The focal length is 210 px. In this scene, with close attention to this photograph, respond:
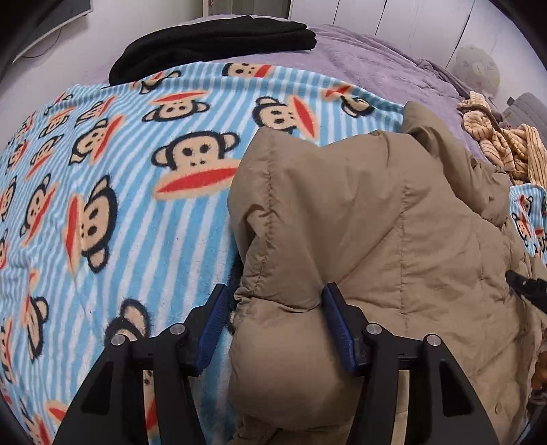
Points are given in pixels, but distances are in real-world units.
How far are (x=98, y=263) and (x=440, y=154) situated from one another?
1.058 feet

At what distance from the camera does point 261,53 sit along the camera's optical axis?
0.325 m

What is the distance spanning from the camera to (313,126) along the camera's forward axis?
0.202 m

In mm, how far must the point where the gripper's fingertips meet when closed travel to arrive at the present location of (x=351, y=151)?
114

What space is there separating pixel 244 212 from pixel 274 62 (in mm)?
372

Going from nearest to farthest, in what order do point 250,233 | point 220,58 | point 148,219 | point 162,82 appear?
point 250,233, point 148,219, point 162,82, point 220,58

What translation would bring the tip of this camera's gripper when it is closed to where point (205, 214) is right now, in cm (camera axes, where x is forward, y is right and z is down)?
(0.6, -4.6, -4.8)

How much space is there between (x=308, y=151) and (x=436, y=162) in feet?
0.519

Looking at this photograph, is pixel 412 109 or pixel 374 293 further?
pixel 412 109

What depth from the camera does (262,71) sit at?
23.0cm

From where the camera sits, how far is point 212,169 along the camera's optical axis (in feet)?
0.501

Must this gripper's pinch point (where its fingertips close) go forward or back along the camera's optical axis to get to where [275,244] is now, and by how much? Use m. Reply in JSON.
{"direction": "back", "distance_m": 0.037}

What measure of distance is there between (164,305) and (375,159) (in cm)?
17.8

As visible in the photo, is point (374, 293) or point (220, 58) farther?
point (220, 58)

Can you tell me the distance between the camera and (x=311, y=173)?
0.335ft

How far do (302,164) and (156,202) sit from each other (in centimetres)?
10.5

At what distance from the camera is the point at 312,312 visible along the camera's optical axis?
97 millimetres

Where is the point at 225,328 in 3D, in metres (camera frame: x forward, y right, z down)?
(0.108, -0.028, 0.053)

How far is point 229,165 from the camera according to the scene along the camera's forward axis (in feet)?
0.517

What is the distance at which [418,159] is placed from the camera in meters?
0.150

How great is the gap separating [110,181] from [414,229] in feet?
0.767

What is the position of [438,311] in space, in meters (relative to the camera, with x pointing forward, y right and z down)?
(0.097, 0.103, 0.049)

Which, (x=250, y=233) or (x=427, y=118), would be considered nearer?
(x=250, y=233)

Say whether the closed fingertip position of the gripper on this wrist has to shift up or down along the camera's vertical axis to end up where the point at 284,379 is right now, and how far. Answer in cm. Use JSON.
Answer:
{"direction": "down", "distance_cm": 2.3}

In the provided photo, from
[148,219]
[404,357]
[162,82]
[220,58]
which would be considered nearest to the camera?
[404,357]

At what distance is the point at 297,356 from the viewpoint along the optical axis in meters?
0.076

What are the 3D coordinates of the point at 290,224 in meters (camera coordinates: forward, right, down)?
(0.095, 0.007, -0.004)
